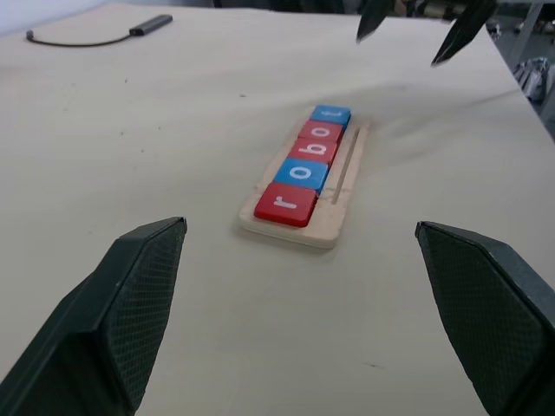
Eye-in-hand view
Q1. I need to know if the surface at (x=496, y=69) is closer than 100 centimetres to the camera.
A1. Yep.

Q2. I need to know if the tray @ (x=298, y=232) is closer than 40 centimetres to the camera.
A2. Yep.

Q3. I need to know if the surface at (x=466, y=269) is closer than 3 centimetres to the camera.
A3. Nope.

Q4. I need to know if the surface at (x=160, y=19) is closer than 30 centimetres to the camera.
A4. Nope.

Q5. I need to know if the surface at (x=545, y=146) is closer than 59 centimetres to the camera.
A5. Yep.

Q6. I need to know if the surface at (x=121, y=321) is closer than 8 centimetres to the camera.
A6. Yep.

